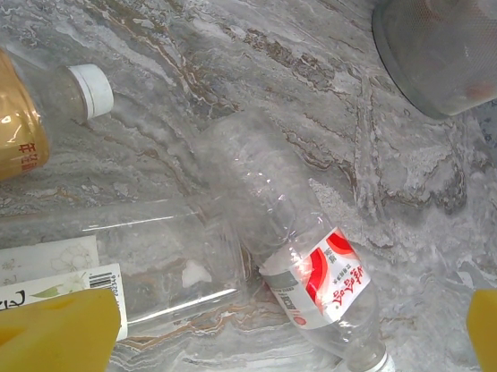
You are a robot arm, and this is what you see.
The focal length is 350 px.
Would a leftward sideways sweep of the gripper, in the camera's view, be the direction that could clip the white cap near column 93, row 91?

yes

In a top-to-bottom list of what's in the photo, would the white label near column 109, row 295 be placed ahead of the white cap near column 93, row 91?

no

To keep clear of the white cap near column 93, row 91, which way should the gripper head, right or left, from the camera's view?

right

